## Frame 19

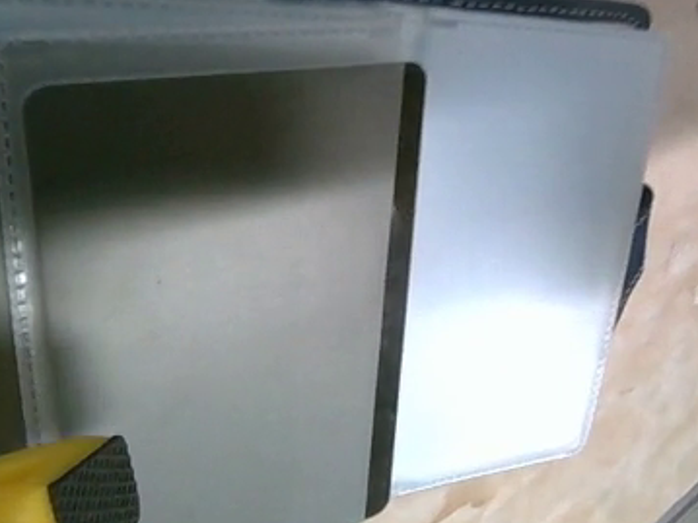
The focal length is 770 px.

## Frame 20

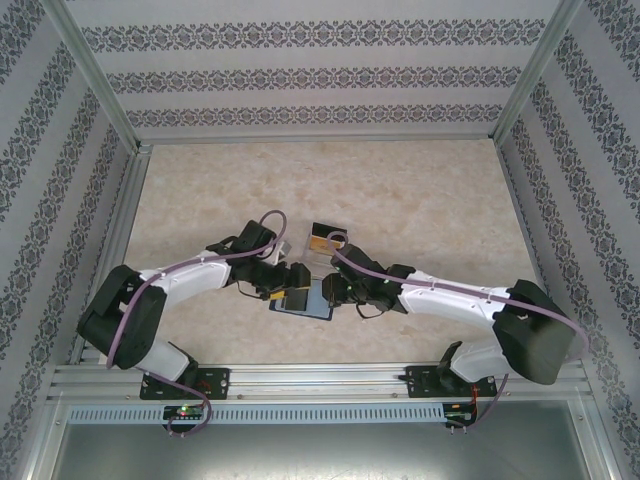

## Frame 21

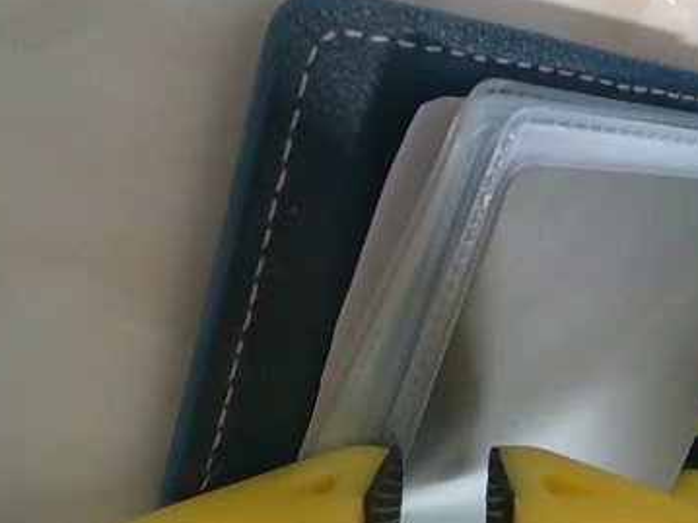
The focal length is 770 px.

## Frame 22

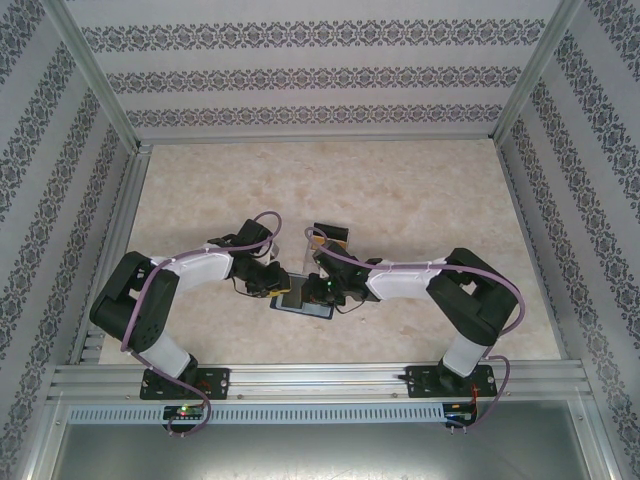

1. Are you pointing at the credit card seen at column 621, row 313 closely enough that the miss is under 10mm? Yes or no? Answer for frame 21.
no
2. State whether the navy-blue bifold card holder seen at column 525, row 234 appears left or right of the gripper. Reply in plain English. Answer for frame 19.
I'm going with right.
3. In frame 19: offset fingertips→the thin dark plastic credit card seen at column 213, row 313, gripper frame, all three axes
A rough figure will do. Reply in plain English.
Should be 32mm left, 11mm up and 19mm forward.
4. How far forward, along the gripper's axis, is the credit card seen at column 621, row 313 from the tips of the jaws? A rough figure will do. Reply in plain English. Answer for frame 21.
Close to 15mm.
